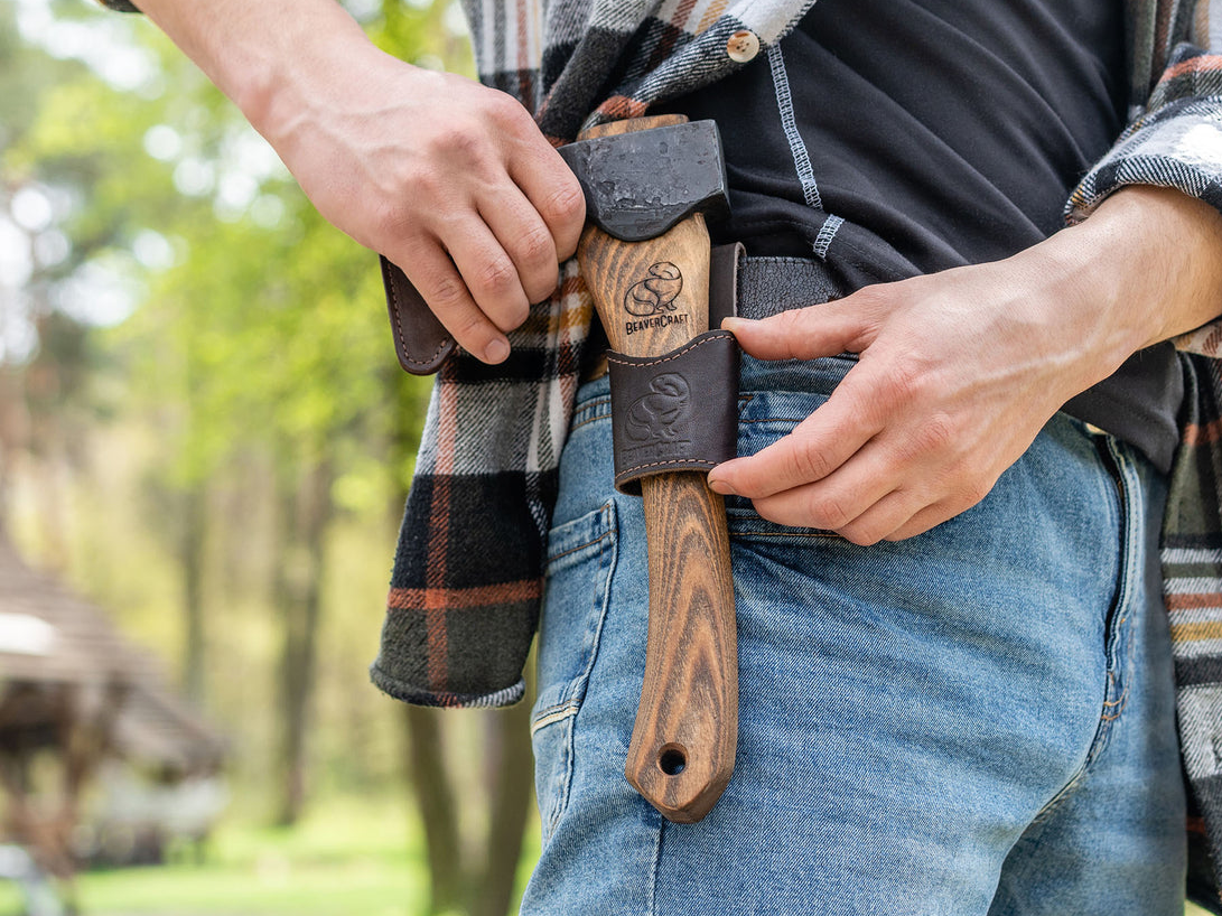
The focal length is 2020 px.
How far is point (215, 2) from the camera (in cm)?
87.3
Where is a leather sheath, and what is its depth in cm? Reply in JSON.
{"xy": [674, 409], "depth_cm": 80.5}
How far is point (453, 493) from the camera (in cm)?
87.9
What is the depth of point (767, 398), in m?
0.822
